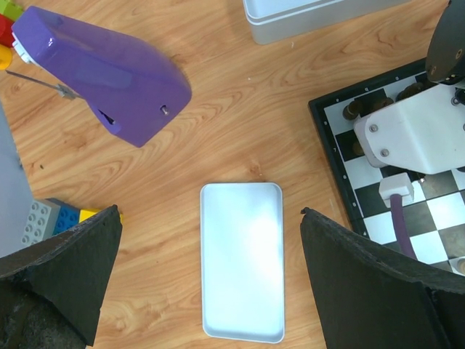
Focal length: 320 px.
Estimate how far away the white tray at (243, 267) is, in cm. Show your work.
Actual size ≈ 10.2 cm
Edge pixels: (201, 264), (283, 262)
Size in pixels = √((283 - 201)² + (264 - 262)²) = 82 px
Distance = focal length · actual size / size in pixels = 320 · 10.2 / 82 = 39.8 cm
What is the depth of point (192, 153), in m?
0.408
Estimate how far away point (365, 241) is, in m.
0.104
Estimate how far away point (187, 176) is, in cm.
40.9
